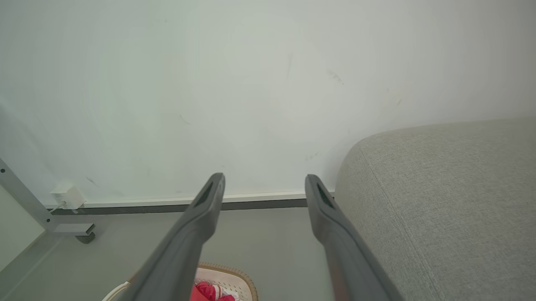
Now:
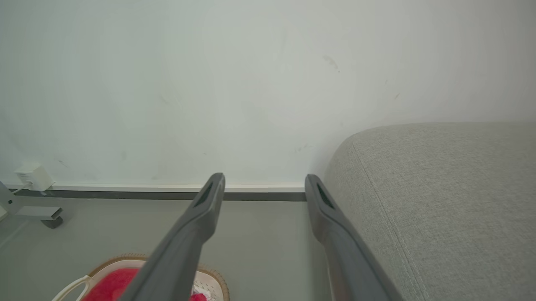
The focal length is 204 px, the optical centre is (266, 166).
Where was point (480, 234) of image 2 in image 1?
[476, 221]
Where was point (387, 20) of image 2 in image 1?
[384, 35]
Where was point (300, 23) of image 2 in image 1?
[304, 44]
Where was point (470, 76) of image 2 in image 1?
[468, 78]
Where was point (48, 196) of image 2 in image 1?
[79, 214]
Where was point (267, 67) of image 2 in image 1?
[277, 85]
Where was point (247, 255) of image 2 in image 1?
[268, 260]
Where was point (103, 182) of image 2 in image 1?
[130, 198]
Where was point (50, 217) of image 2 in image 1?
[85, 233]
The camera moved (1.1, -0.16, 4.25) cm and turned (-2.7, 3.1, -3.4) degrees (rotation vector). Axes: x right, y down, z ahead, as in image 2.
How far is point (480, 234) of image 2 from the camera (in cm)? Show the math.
Match in image 1: (476, 221)
Lens distortion: too large to triangulate
Depth ~ 17.6 cm
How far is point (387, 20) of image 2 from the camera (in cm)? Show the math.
Match in image 1: (384, 35)
Lens distortion: too large to triangulate
Depth ~ 38.6 cm
